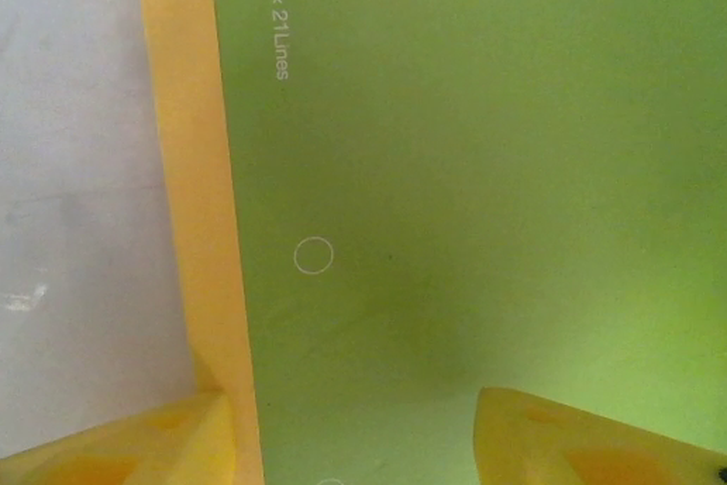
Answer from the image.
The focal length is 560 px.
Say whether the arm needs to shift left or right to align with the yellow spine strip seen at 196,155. left
